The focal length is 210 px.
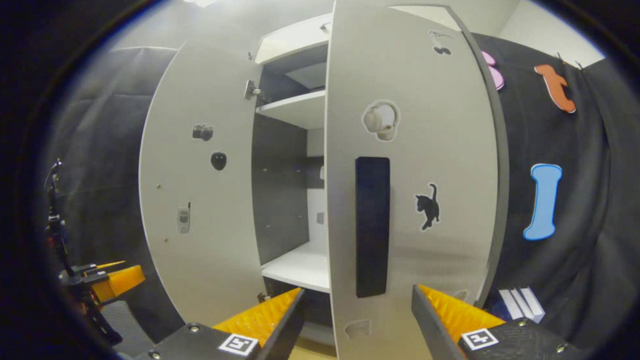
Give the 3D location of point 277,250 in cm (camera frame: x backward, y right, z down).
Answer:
(-62.7, -14.4, 25.5)

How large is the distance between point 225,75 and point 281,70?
0.672ft

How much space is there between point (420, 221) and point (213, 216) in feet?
1.30

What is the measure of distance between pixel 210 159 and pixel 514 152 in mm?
855

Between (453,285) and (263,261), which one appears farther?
(263,261)

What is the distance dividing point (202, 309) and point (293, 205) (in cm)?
47.2

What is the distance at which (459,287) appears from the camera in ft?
0.73

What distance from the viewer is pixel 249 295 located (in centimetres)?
46.4

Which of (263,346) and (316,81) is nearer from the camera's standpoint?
(263,346)

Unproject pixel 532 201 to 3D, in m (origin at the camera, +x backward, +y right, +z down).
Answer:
(-0.411, 0.698, 0.052)

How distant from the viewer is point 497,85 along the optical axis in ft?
1.49

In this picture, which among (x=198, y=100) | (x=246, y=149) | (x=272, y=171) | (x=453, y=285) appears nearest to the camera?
(x=453, y=285)

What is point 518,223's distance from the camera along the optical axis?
17.28 inches

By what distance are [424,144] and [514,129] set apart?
57.0 cm

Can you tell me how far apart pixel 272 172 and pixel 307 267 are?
0.34m

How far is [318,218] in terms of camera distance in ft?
2.44

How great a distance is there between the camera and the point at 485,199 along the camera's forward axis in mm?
229

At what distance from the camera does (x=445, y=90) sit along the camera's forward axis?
0.748 ft

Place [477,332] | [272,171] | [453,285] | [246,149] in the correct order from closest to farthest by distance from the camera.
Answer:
[477,332] < [453,285] < [246,149] < [272,171]

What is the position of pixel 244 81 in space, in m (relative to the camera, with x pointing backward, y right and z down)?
(-0.447, -0.198, -0.283)

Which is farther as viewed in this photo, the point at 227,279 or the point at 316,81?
the point at 316,81

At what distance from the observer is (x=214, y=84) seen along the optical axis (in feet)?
1.21

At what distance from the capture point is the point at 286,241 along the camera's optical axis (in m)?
0.67
